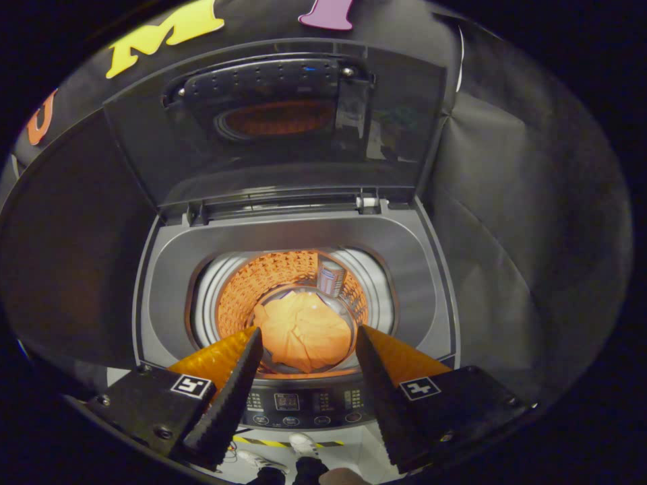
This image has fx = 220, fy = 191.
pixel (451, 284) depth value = 21 cm.
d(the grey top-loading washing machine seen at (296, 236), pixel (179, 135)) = 21 cm.
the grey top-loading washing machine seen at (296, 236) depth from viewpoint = 27 cm.
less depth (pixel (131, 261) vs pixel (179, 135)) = Pixel (179, 135).
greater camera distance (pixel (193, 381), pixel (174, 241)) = Pixel (174, 241).
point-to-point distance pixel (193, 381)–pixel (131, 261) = 29 cm.
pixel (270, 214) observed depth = 27 cm.
